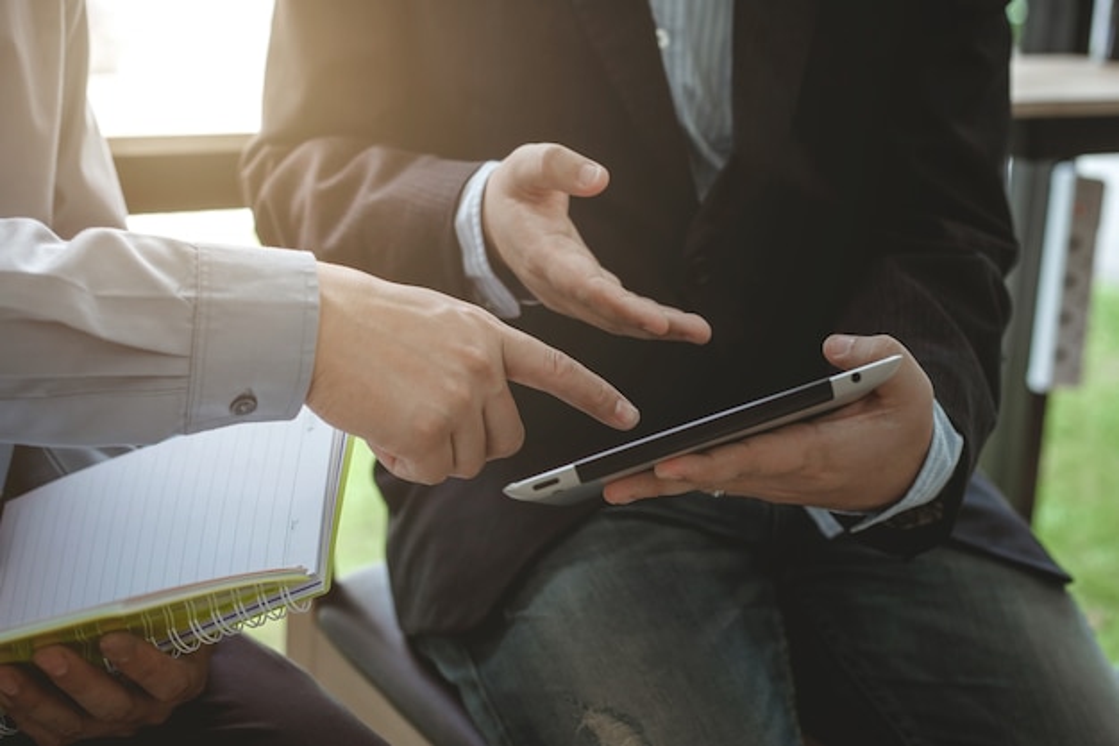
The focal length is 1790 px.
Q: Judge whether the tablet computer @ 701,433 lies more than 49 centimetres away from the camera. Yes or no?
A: Yes
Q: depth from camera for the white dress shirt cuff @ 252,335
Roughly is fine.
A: 97 centimetres
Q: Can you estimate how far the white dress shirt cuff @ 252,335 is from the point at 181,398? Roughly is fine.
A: 5 centimetres
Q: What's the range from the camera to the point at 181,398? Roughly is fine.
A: 97 centimetres
